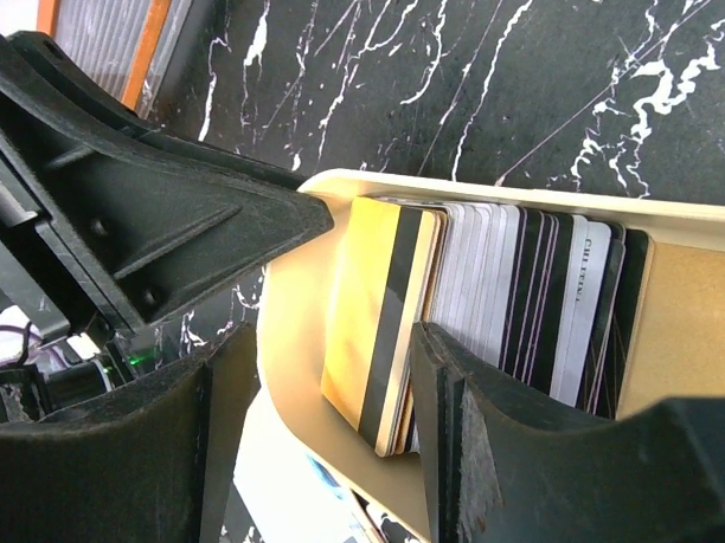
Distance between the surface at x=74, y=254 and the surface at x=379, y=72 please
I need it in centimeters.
That's roughly 13.3 cm.
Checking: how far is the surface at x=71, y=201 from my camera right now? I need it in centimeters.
Around 14.5 cm.
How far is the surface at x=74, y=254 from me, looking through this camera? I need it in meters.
The camera is 0.145 m from the surface at x=74, y=254.
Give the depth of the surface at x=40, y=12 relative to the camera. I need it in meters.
About 0.410 m from the camera.
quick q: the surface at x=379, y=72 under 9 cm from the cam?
No.
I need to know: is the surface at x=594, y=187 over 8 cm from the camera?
Yes.
